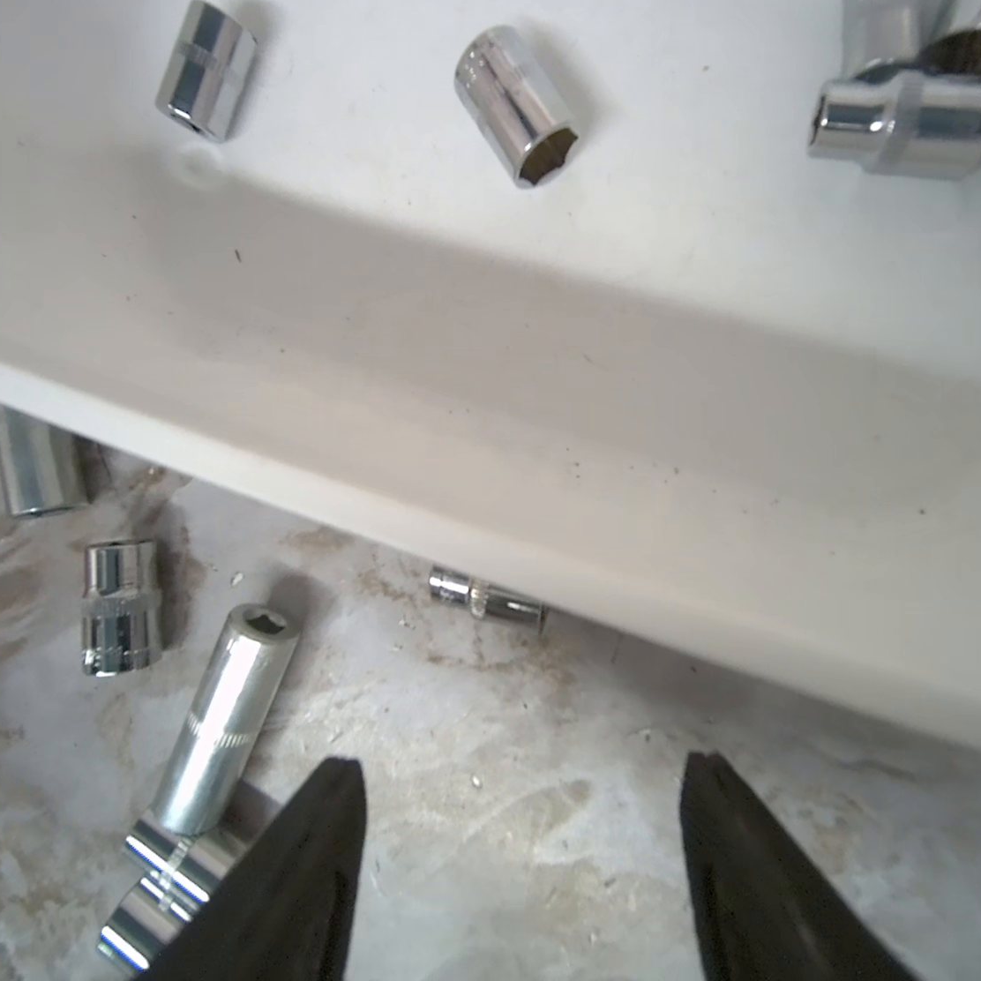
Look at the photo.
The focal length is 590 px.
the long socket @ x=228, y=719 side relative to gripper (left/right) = left
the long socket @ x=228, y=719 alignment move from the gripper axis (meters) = left by 0.070 / down by 0.026
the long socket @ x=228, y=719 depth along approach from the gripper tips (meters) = 0.034
